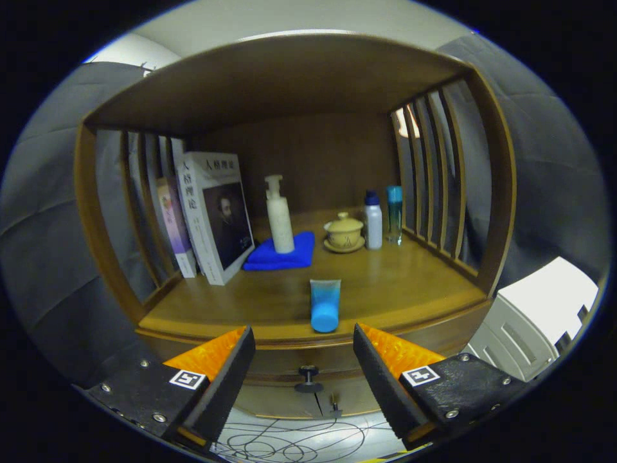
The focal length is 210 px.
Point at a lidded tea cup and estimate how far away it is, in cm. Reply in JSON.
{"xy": [343, 233], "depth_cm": 39.2}
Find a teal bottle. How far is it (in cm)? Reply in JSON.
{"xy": [394, 213], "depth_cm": 40.9}
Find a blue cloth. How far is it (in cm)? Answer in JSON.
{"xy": [303, 251], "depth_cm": 40.4}
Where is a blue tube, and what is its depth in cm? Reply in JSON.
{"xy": [325, 305], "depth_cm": 22.4}
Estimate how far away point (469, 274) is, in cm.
23.9
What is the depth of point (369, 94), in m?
0.287
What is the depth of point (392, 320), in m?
0.215
